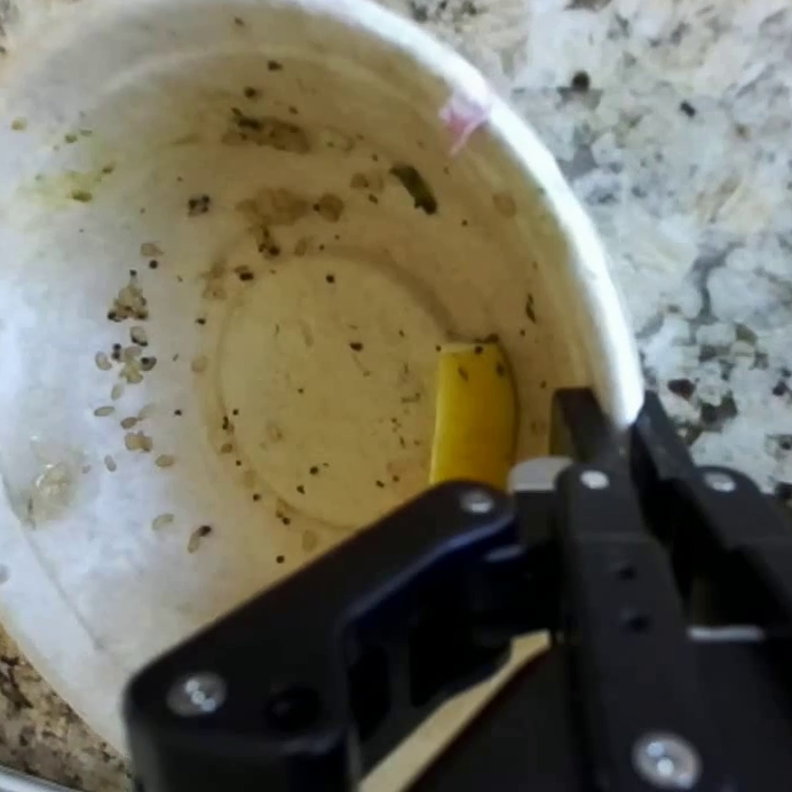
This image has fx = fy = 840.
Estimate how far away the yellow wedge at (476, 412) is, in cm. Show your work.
Physical size ≈ 2.1 cm
Endpoints: (435, 410), (517, 415)
Apparent size = √((517 − 435)² + (415 − 410)²) = 82 px
Depth = focal length × physical size / apparent size = 840 × 2.1 / 82 = 21.5 cm
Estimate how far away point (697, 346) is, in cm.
21.4
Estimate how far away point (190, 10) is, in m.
0.169
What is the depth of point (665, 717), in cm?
7.2
